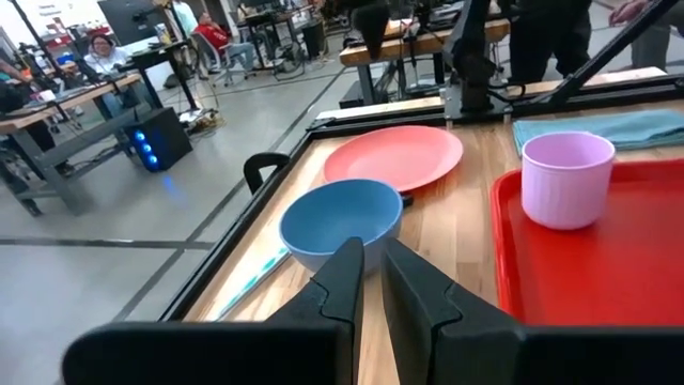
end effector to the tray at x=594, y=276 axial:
19.6 cm.
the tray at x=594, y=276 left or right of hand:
Right.
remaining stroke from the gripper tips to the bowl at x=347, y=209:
35.1 cm.
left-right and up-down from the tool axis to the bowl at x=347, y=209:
Left by 0.6 cm, then down by 12.8 cm.
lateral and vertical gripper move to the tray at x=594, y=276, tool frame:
Right by 23.8 cm, then down by 13.6 cm.
